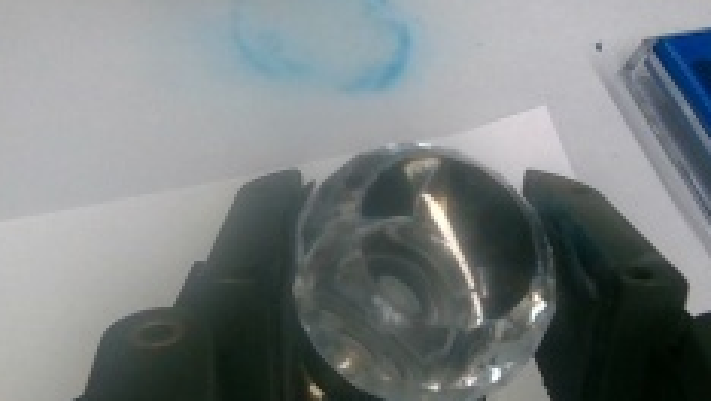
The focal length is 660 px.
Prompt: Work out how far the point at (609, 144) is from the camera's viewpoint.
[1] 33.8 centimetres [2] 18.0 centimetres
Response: [2]

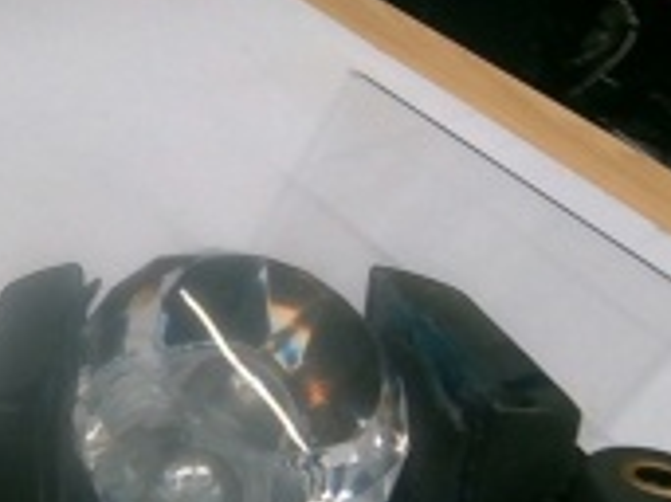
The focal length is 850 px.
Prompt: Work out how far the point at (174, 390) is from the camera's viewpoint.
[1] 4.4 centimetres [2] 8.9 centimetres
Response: [2]

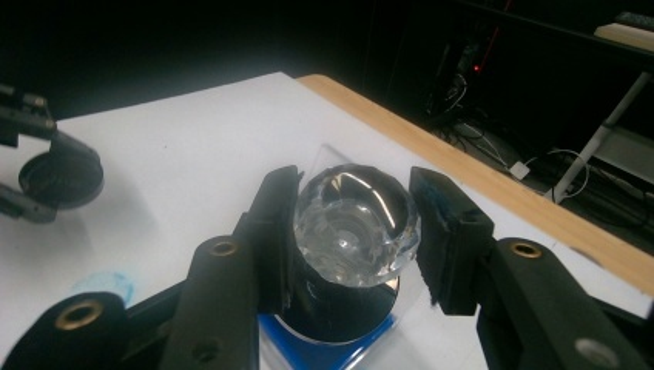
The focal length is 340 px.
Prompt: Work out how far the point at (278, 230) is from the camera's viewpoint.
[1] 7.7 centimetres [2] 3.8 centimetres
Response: [1]

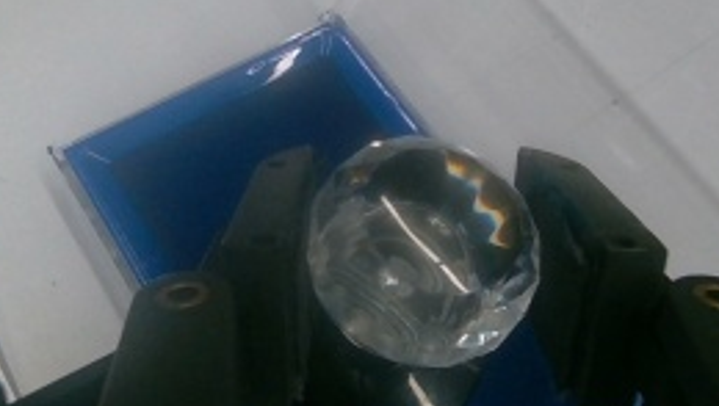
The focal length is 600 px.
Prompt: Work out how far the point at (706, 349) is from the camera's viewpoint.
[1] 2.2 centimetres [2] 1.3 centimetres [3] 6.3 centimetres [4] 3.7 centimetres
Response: [3]

